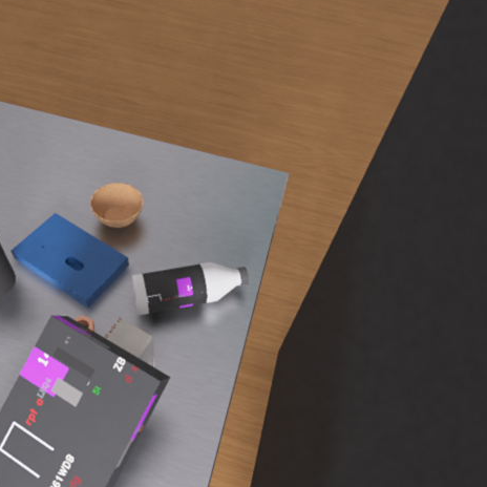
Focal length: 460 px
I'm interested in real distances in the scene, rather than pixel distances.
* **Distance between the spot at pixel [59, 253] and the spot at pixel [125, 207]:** 15 cm
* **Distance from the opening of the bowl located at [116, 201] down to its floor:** 4 cm
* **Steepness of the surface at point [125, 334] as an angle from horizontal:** 0 degrees
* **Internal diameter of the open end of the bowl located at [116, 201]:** 9 cm
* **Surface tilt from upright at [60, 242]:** 90 degrees
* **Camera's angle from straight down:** 38 degrees
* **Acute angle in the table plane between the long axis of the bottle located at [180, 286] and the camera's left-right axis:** 17 degrees
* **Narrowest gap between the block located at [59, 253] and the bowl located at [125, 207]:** 3 cm
